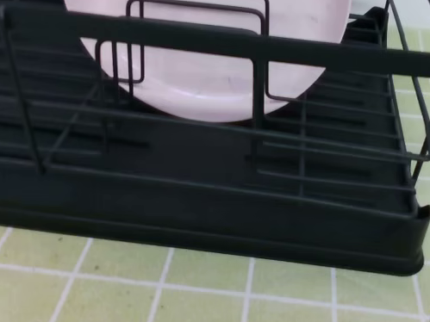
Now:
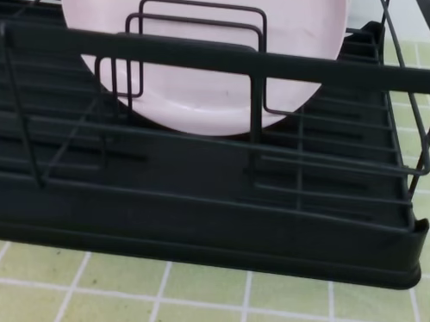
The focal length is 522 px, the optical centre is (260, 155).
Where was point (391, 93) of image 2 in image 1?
[394, 79]
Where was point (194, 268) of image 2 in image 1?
[196, 254]
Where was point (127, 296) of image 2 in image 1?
[130, 282]
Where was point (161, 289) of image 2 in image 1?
[163, 275]
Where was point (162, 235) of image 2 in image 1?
[164, 221]
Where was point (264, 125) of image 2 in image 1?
[266, 111]
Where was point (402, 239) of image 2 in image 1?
[405, 226]
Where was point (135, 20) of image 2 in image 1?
[136, 3]
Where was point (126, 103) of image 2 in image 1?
[127, 89]
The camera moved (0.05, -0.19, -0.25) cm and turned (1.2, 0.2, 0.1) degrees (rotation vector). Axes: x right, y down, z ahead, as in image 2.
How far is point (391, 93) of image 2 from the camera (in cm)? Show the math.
Match in image 1: (394, 79)
Lens distortion: small
Without the rotation = (394, 79) rotated by (-1.2, -0.2, -0.1) degrees = (392, 90)
Disparity in y = 90 - 93 = -3 px, too small to triangulate
Depth by eye: about 49.3 cm
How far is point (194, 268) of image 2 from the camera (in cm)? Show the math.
Match in image 1: (196, 254)
Lens distortion: small
Without the rotation = (196, 254) rotated by (-1.2, -0.2, -0.1) degrees = (194, 266)
Disparity in y = 266 - 268 = -2 px, too small to triangulate
Depth by eye: about 31.1 cm
